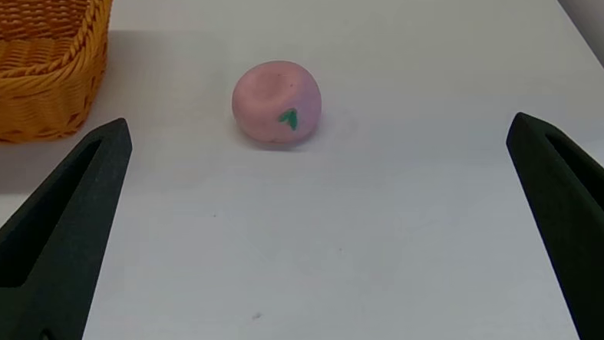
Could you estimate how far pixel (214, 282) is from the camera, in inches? Approx. 12.2 inches
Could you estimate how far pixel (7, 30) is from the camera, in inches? Approx. 17.1 inches
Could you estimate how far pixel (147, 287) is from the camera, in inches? Approx. 11.9 inches
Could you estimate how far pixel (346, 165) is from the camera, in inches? Approx. 15.3 inches
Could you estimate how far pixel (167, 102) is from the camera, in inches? Approx. 16.1 inches
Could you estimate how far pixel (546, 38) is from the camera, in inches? Approx. 21.0 inches
